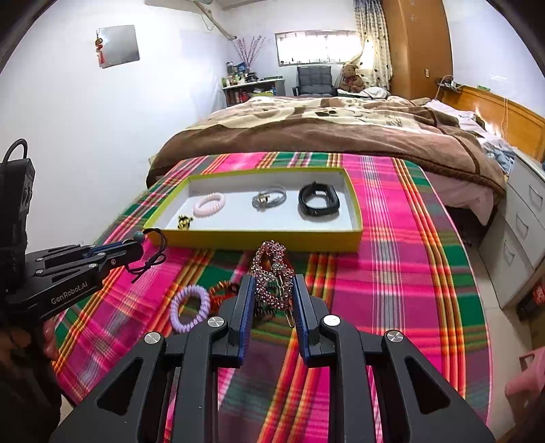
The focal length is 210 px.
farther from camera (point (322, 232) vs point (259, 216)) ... point (259, 216)
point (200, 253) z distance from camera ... 252 millimetres
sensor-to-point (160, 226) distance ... 289 millimetres
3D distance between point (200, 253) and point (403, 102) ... 1644 millimetres
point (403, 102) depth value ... 1088 millimetres
